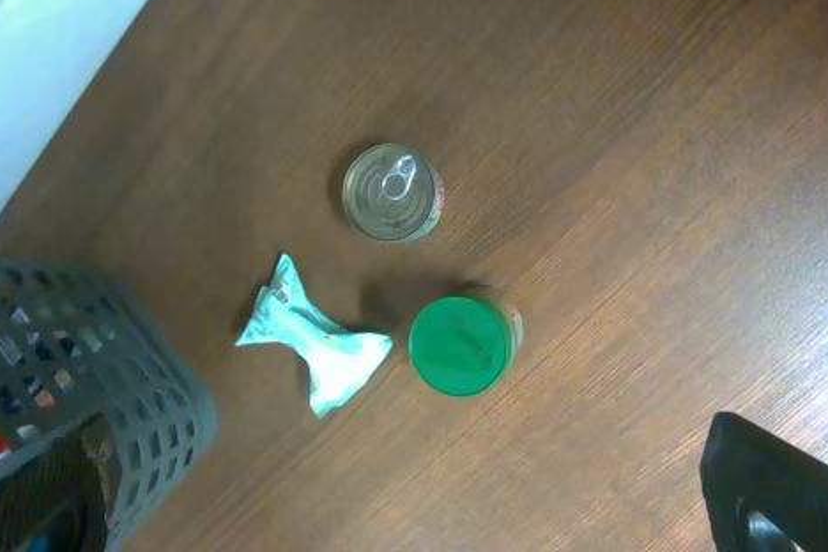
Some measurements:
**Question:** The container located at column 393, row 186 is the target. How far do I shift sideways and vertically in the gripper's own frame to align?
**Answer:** Left 1.8 cm, down 8.1 cm

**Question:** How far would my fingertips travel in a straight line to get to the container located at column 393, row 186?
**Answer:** 35.4 cm

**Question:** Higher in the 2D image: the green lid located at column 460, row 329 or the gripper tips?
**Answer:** The green lid located at column 460, row 329

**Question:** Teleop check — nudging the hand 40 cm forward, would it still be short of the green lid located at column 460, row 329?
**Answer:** No

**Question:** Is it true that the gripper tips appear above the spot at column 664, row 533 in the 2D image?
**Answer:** Yes

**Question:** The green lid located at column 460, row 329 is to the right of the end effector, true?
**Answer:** Yes

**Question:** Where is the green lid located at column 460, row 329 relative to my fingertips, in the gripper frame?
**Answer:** Right 2.9 cm, down 14.1 cm, forward 24.1 cm

